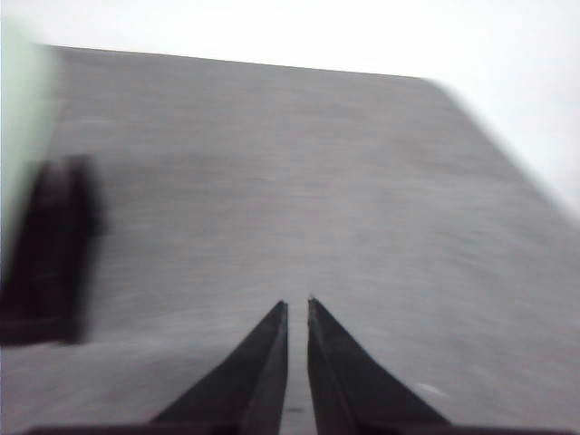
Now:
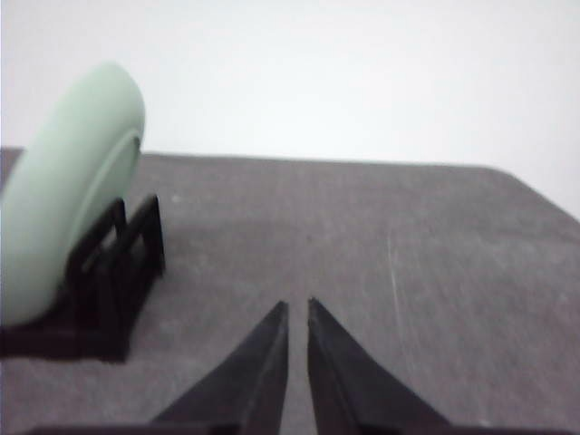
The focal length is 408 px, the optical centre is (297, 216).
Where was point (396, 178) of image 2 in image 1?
[341, 96]
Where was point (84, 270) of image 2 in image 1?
[18, 273]
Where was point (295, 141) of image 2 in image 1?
[231, 42]
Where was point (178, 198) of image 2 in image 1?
[99, 121]
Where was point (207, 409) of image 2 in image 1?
on the gripper
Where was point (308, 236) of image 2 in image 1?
[257, 175]
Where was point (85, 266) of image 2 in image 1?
[19, 269]
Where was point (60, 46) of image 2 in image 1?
out of view
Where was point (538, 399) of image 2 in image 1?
[473, 354]
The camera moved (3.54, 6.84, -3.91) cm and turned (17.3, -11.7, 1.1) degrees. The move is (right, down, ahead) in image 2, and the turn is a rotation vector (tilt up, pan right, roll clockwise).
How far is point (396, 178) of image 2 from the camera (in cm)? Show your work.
In image 1: (341, 96)
Lens distortion: small
Without the rotation = (341, 96) rotated by (-17.3, 11.7, -1.1) degrees = (424, 219)
Shift in y = 219 - 178 = 41 px
Pixels from centre = 219 - 216 = 3 px
Depth = (focal length · move down - pixels from centre · move ahead) / shift = (408 · 6.84 - 3 · (-3.91)) / 41 = (2790.72 - (-11.73)) / 41 = 2802.45 / 41 = 68.4 cm
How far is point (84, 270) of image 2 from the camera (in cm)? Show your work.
In image 1: (18, 273)
Lens distortion: small
Without the rotation = (18, 273) rotated by (-17.3, 11.7, -1.1) degrees = (111, 399)
Shift in y = 399 - 270 = 129 px
Pixels from centre = 399 - 216 = 183 px
Depth = (focal length · move down - pixels from centre · move ahead) / shift = (408 · 6.84 - 183 · (-3.91)) / 129 = (2790.72 - (-715.53)) / 129 = 3506.25 / 129 = 27.2 cm
